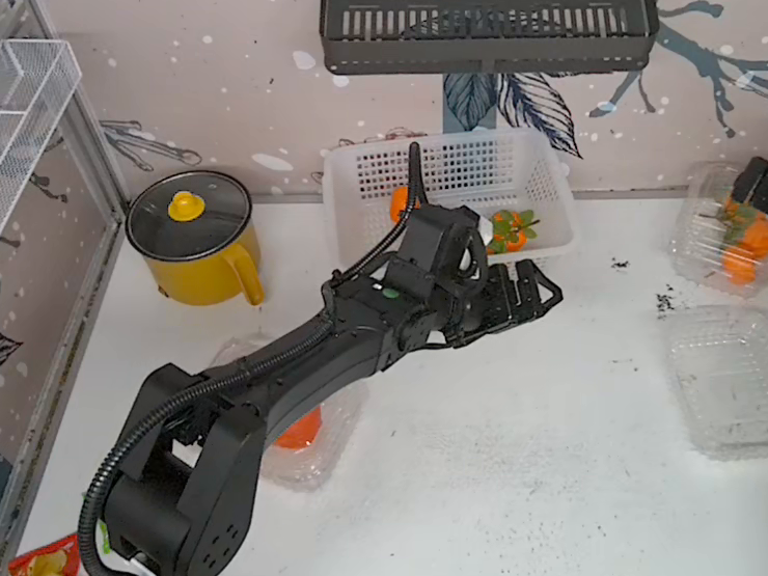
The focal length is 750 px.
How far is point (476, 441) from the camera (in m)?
0.958
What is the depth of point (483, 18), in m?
1.064
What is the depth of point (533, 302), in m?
0.789
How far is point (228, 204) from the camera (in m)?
1.063
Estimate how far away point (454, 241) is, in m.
0.726
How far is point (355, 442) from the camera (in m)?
0.962
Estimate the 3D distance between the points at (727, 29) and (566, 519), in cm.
69.4
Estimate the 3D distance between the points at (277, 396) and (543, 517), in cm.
47.5
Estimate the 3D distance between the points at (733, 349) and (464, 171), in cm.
48.2
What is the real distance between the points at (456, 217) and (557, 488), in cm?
38.4
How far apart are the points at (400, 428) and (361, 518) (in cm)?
12.5
